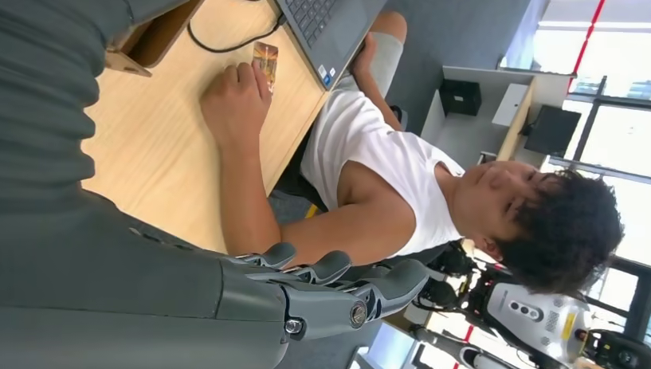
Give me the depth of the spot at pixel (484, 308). 158.6 cm
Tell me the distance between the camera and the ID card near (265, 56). 55.0 cm
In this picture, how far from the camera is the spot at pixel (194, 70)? 48.5 cm
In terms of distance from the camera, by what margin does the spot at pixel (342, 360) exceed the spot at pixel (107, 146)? 260.6 cm
